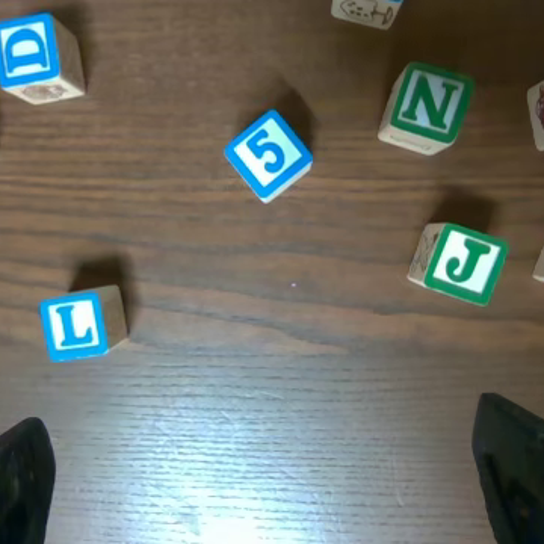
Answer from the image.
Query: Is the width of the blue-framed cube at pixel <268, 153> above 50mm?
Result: no
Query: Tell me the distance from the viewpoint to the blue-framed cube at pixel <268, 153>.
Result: 219mm
